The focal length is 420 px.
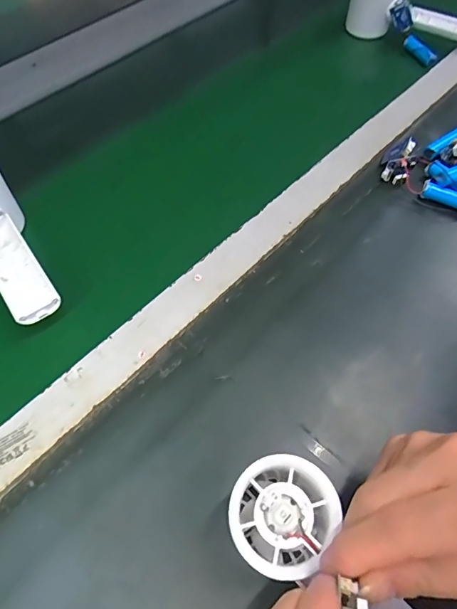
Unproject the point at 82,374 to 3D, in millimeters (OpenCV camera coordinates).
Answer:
(-107, 51, 309)

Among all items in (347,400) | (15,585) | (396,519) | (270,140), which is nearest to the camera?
(396,519)

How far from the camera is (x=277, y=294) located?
0.346 metres

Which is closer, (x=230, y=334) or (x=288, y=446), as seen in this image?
(x=288, y=446)

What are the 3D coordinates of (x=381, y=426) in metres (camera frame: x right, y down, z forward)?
(0.106, 0.085, 0.294)

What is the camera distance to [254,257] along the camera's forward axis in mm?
367

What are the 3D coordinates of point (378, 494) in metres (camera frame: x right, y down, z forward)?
(0.067, 0.085, 0.190)

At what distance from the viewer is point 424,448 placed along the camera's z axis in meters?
0.200

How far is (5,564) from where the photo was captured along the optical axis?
0.248 meters

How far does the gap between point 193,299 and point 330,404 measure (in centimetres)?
13.2

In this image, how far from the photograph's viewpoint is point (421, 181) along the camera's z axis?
0.411 metres

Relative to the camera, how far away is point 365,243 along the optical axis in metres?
0.377

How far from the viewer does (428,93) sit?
570 millimetres

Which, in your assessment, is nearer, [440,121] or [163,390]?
[163,390]

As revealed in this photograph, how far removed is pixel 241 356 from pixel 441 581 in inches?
7.01

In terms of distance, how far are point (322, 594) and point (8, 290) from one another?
28.4 centimetres

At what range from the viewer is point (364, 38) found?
55.1 cm

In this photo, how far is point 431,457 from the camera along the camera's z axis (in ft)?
0.623

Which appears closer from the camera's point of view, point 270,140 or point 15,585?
point 15,585

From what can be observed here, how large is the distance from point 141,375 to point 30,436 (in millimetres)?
83

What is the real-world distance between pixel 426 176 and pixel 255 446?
1.001 ft

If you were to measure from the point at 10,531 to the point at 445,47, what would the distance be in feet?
2.190

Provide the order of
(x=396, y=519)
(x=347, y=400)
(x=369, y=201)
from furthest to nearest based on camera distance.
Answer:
(x=369, y=201), (x=347, y=400), (x=396, y=519)
